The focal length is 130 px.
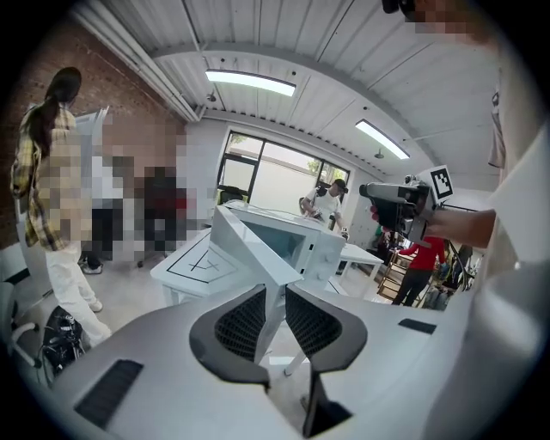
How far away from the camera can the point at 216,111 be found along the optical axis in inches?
96.94

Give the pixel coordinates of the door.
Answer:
(250, 250)

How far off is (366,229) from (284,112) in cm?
352.1

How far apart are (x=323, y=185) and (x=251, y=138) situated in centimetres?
238.0

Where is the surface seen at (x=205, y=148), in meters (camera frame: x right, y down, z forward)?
(-1.728, -1.811, 2.740)

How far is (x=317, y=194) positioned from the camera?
67.85 inches

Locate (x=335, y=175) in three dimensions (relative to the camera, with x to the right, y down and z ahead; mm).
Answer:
(1773, -1356, 3543)

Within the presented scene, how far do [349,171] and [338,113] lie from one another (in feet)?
6.763

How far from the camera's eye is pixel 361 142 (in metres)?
2.389

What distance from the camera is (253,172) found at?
3.257 metres

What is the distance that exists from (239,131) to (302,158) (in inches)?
73.13

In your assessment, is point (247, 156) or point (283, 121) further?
point (247, 156)

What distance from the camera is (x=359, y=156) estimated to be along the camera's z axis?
120.14 inches

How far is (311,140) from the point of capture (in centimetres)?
290.5

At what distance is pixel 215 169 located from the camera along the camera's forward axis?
9.525 feet

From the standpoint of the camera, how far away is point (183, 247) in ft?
1.824

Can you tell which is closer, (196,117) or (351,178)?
(196,117)

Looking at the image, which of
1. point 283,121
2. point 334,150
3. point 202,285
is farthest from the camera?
point 334,150
